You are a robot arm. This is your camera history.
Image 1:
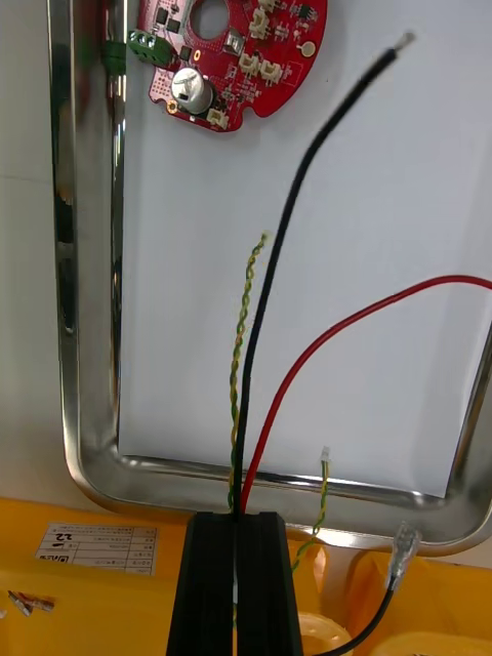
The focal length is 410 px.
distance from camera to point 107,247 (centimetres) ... 22.4
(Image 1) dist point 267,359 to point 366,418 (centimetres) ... 7.2
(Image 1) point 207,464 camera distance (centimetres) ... 26.4
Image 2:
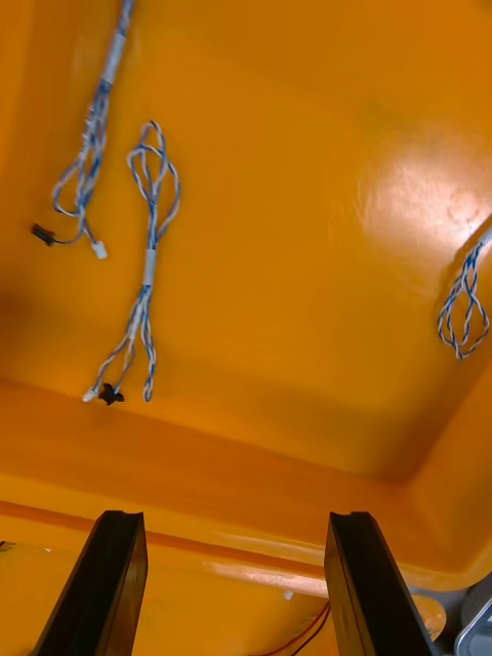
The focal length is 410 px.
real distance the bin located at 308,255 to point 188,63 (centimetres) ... 10.9
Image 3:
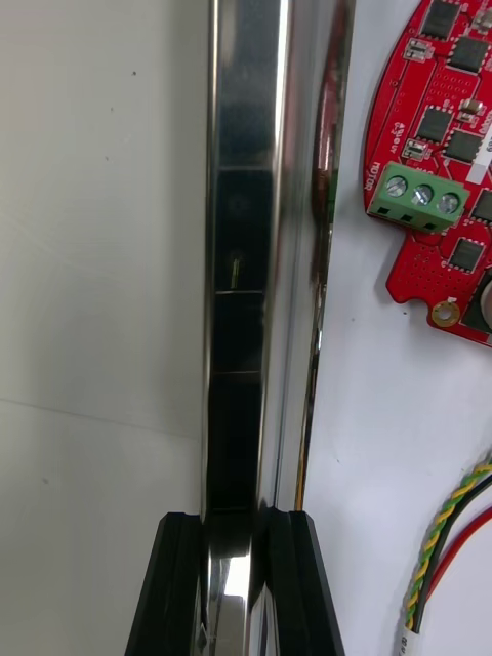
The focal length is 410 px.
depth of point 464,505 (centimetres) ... 11.8
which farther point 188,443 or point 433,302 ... point 188,443
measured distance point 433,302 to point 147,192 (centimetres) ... 7.4
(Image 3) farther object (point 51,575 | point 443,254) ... point 51,575
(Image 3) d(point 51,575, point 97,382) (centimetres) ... 7.9
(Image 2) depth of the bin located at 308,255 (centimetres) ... 22.0
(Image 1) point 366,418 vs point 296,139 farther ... point 366,418
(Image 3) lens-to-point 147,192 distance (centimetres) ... 9.7
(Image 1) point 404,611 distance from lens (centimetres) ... 23.0
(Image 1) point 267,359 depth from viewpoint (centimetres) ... 24.0
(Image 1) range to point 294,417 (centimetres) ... 24.9
